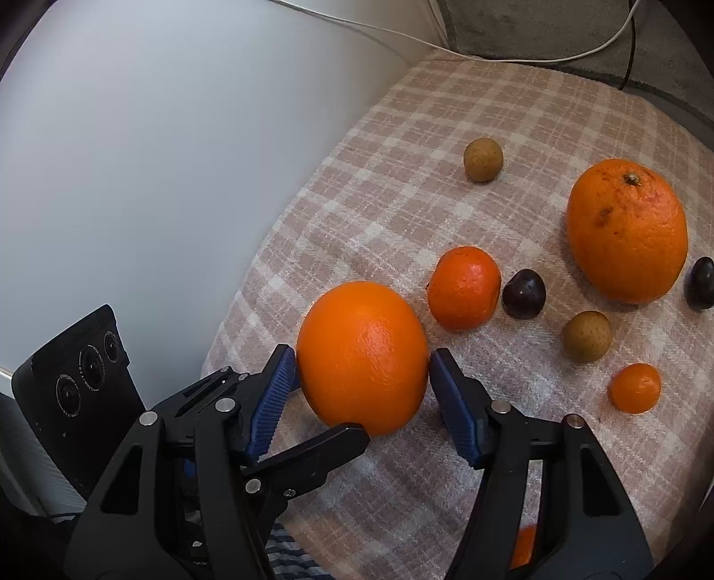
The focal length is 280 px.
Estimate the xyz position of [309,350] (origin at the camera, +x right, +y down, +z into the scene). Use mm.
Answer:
(-21, 29, 111)

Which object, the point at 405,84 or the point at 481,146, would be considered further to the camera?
the point at 405,84

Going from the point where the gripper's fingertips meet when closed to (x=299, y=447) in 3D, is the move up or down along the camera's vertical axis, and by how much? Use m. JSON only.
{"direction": "down", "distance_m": 0.027}

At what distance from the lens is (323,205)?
0.227 m

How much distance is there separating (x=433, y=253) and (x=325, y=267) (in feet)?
0.267

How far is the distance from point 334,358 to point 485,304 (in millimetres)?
70

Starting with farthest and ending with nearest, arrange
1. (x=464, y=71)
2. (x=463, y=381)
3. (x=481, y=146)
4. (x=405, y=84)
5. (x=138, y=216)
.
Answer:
(x=405, y=84)
(x=464, y=71)
(x=138, y=216)
(x=481, y=146)
(x=463, y=381)

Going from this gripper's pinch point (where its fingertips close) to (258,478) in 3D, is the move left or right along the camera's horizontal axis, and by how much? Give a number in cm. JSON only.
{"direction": "left", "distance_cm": 3.8}

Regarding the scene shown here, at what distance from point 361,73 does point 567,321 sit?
0.922ft

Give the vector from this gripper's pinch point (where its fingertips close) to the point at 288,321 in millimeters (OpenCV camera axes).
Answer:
(-54, -7, 72)

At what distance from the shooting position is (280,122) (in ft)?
0.691

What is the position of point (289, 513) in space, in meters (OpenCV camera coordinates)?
(-0.050, 0.167, 0.141)

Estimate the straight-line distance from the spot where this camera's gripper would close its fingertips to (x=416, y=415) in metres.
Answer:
0.046

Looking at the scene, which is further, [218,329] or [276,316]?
[218,329]

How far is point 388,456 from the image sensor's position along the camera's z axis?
0.425ft

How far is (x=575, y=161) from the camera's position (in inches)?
5.05

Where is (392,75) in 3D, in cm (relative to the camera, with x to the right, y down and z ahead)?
(3.8, -23.1, 24.4)

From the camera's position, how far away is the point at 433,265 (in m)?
0.159

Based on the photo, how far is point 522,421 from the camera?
0.064 meters

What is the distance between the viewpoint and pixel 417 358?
0.358 ft

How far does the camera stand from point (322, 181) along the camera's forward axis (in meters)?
0.243

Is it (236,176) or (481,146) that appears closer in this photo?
(481,146)

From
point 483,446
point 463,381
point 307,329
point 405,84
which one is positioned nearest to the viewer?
point 483,446

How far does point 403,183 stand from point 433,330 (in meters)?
0.112

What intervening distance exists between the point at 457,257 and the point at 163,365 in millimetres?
316

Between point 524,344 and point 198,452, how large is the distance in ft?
0.468

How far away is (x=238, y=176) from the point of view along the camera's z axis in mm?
214
